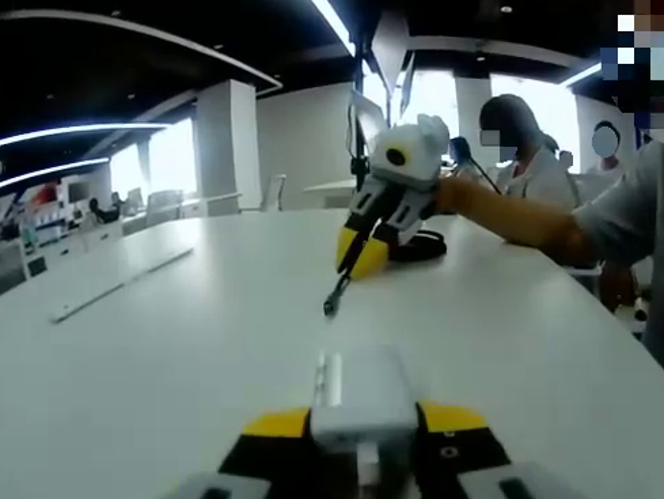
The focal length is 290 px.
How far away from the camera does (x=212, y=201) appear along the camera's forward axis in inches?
135.95

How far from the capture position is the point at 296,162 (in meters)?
5.022

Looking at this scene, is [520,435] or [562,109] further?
[562,109]

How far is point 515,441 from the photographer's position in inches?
3.28

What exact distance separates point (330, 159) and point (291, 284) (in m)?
4.850

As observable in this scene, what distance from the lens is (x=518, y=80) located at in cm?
347.7

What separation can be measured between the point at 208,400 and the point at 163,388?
0.038m

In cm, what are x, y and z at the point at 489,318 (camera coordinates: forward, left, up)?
(18.5, -11.6, -5.0)

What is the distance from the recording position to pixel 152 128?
5.057 meters

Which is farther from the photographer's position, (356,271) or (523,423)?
(356,271)

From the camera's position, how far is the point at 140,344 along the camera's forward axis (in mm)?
189

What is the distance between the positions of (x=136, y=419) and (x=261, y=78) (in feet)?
17.343

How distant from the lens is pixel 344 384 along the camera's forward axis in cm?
9.7

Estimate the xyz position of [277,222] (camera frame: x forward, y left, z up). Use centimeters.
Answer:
(71.4, 13.7, 6.9)

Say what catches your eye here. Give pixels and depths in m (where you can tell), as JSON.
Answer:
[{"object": "white table", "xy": [120, 382]}, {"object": "white charger adapter", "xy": [363, 394], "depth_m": 0.089}, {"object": "dark cable plug", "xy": [337, 297]}]

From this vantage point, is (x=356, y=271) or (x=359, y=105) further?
(x=359, y=105)

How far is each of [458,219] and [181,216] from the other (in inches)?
108.30

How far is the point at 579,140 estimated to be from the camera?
11.032 feet
